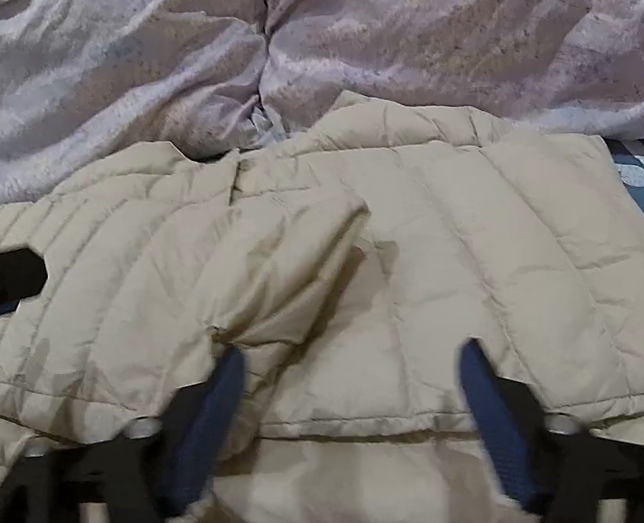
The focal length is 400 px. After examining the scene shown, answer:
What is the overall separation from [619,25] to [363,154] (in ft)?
0.818

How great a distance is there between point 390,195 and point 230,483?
17.9 centimetres

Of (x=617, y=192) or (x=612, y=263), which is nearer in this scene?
(x=612, y=263)

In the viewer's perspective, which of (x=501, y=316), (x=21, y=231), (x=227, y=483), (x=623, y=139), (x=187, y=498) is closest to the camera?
(x=187, y=498)

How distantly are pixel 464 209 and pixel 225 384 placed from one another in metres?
0.161

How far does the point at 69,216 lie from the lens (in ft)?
0.797

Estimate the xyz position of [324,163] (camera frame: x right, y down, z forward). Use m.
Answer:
(0.001, -0.074, 0.291)

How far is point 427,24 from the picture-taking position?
10.58 inches

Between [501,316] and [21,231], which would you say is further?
[21,231]

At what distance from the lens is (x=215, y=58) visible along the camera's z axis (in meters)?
0.343

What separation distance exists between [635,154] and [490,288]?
26.6 cm

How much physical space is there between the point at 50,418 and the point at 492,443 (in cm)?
19.3

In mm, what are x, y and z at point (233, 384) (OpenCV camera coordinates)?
(-24, 33, 102)

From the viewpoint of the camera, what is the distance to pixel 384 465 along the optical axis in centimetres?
13.1

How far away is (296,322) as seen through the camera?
166 mm

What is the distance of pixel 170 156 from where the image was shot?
333mm

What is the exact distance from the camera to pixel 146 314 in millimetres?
170

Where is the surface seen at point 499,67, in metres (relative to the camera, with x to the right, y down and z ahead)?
(0.146, -0.162, 0.278)

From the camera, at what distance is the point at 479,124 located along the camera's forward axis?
0.945 feet

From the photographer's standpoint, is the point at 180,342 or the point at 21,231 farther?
the point at 21,231

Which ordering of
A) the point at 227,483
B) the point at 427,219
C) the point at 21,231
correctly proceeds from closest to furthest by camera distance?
1. the point at 227,483
2. the point at 427,219
3. the point at 21,231

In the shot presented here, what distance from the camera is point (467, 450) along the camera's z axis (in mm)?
130

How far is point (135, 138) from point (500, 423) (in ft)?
1.327
